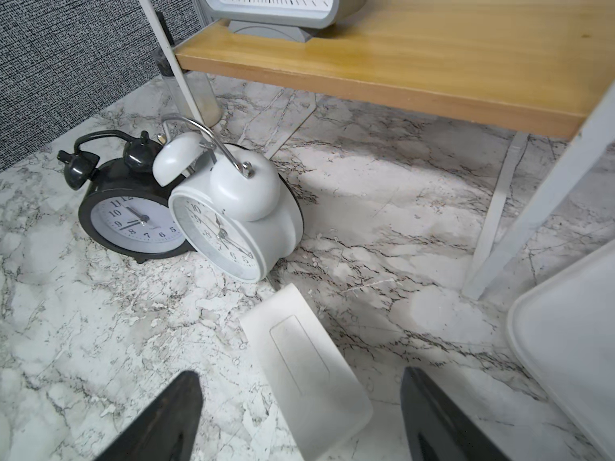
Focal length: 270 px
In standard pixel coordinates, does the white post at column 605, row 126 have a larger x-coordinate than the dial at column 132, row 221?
yes
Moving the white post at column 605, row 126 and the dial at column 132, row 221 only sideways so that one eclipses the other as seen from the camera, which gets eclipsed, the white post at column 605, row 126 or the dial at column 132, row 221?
the dial
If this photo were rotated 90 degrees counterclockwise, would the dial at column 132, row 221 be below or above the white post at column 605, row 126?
below
